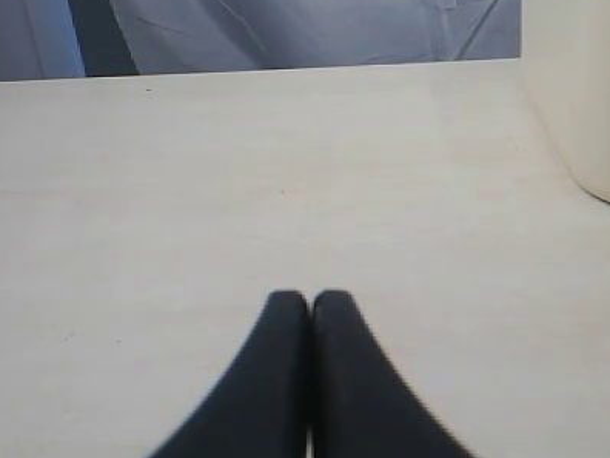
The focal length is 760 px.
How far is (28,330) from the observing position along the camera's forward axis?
0.42 meters

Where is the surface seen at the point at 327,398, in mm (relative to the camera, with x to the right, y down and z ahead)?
(3, 19, 88)

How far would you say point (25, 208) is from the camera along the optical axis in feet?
1.70

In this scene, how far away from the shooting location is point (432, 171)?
52.1 cm

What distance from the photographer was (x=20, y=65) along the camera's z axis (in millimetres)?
1057

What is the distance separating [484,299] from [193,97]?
335mm

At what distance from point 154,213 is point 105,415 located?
16.5cm

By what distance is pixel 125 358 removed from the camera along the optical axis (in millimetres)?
397

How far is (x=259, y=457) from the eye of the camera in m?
0.07

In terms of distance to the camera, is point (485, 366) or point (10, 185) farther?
point (10, 185)

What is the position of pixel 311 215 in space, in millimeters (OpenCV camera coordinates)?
(4, -9, 489)

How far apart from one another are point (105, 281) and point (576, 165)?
0.30 m

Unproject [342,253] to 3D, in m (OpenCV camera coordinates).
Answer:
(0.022, 0.014, 0.454)

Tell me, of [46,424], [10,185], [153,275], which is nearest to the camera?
[46,424]

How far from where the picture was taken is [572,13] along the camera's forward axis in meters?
0.44

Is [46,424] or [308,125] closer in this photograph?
[46,424]

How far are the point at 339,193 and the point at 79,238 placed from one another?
0.558 feet

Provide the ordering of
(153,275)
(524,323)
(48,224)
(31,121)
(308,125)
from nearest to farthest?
(524,323), (153,275), (48,224), (308,125), (31,121)

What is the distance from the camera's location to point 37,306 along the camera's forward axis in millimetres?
435

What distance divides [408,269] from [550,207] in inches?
4.30

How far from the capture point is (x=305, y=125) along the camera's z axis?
1.929 ft

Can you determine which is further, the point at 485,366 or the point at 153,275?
the point at 153,275

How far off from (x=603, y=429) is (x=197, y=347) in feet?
0.64
